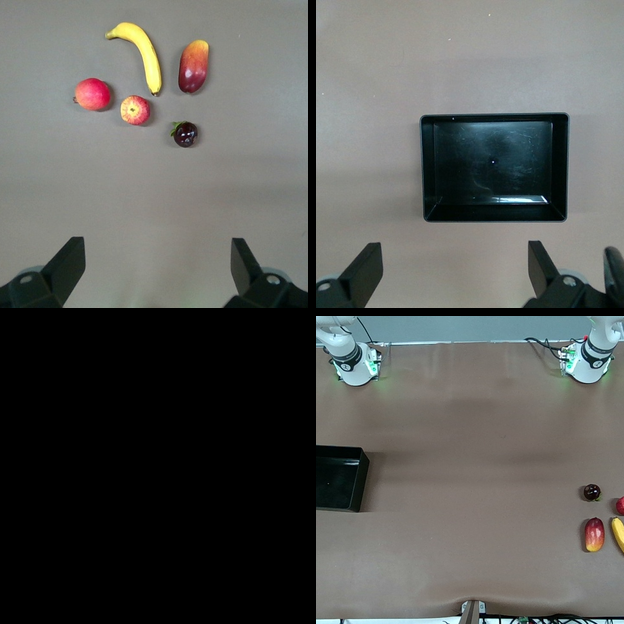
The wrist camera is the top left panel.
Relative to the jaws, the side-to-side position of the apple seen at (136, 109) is 75 mm to the left.
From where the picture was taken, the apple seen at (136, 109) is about 571 mm away.
